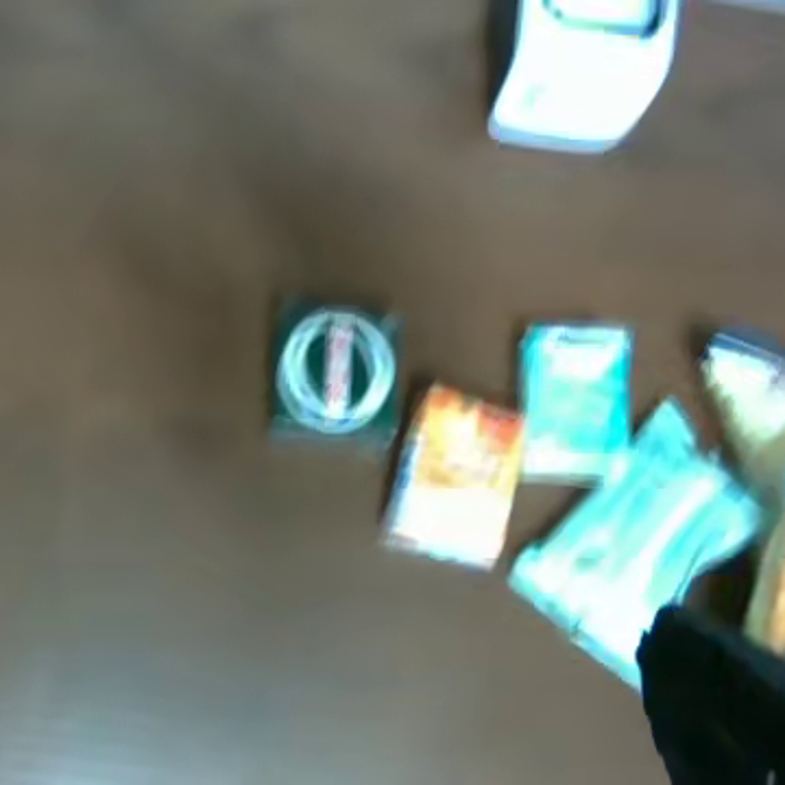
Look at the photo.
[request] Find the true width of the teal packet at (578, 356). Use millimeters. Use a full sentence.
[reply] The real width of the teal packet at (578, 356) is roughly 52 millimeters.
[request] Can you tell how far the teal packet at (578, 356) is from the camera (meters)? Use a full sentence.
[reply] The camera is separated from the teal packet at (578, 356) by 0.360 meters.
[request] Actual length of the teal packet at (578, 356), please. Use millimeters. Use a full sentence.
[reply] The estimated length of the teal packet at (578, 356) is 82 millimeters.
